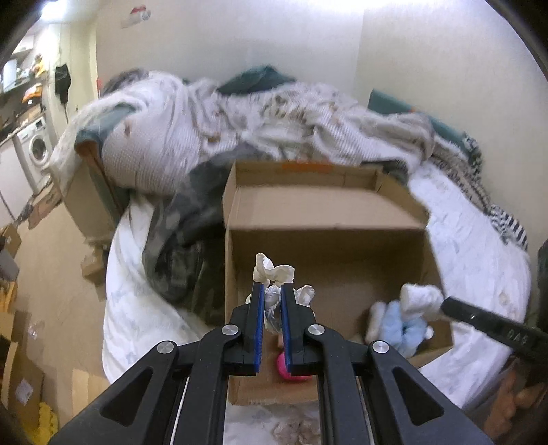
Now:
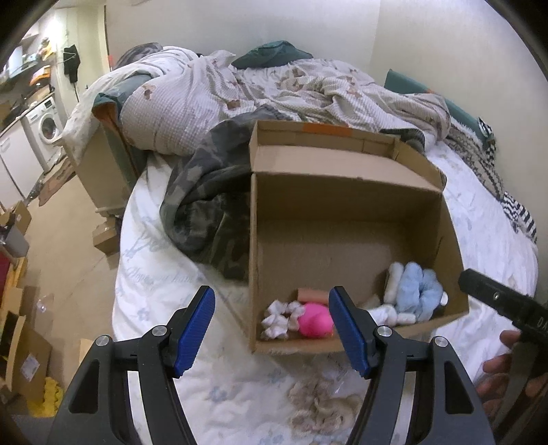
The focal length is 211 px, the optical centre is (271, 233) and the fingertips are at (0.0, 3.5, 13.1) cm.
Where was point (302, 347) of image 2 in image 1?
[279, 397]
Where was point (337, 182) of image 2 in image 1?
[314, 231]
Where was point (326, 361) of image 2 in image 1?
[309, 404]
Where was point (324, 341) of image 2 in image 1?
[305, 386]
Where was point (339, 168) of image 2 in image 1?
[317, 214]
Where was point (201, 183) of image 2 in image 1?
[180, 230]
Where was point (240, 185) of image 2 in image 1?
[218, 231]
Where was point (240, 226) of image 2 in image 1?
[219, 275]
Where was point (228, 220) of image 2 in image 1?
[207, 270]
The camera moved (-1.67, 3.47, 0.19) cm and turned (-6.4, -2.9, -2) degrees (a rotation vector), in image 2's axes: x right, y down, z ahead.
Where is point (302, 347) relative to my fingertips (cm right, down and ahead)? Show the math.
In image 1: (279, 397)
Lens distortion: too large to triangulate
Depth by eye ≈ 17.1 cm
Right of the camera ≈ 2.8 cm
Down from the camera ≈ 10.4 cm
From the fingertips = (right, down, depth) - fingertips = (2.8, 10.4, 17.1) - (0.0, 3.5, 13.1) = (2.8, 6.9, 4.0) cm
If I closed now, would that point be between the fingertips? no
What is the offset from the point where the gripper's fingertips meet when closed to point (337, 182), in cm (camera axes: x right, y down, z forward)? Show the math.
In image 1: (314, 231)
Lens distortion: too large to triangulate
Depth by eye ≈ 23.8 cm
Right of the camera ≈ 7.8 cm
Down from the camera ≈ -6.0 cm
From the fingertips = (right, down, depth) - fingertips = (7.8, -6.0, 23.8) - (0.0, 3.5, 13.1) = (7.8, -9.5, 10.7) cm
If I closed now, would that point be between the fingertips? no
